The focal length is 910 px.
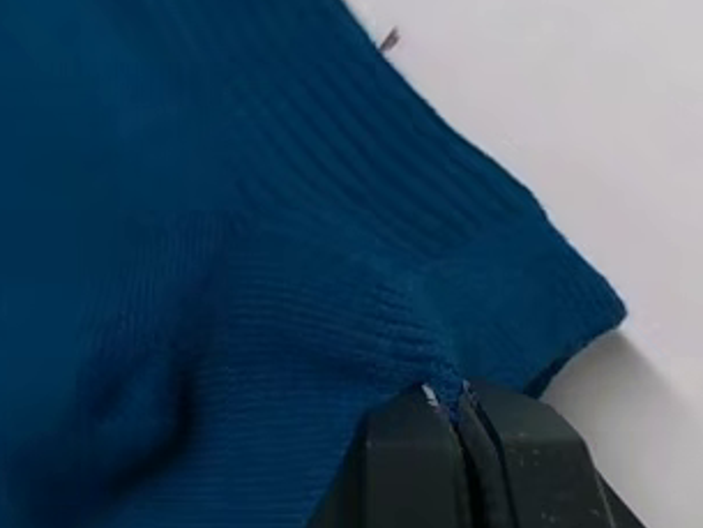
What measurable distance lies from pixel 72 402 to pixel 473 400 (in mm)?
70

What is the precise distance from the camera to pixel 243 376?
0.126 meters

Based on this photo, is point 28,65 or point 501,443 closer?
point 501,443

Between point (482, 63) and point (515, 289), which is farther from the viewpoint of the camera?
point (482, 63)

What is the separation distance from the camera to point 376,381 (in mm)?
115

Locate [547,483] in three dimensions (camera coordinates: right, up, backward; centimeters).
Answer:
(1.5, -1.7, -6.9)

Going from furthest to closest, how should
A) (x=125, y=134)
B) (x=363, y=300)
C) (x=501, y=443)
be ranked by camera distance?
(x=125, y=134) → (x=363, y=300) → (x=501, y=443)

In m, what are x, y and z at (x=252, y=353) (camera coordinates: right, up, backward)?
(-0.014, -0.013, -0.127)

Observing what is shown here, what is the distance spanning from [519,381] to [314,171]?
0.161 feet

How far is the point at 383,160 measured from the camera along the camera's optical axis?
0.474 feet

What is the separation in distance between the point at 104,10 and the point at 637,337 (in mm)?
116

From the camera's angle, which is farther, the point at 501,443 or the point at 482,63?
the point at 482,63

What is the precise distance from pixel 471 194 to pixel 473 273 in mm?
16

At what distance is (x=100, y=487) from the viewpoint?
0.129 m

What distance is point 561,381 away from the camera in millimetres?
132

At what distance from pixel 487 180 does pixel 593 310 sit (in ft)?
0.089

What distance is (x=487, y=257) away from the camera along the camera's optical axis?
0.435 feet

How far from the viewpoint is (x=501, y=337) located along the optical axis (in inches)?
4.83

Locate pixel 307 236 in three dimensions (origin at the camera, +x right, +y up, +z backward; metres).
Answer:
(-0.007, 0.004, -0.135)

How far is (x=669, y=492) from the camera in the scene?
0.416 ft

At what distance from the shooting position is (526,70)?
0.545 feet

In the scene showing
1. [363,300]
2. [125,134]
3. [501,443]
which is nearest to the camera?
[501,443]
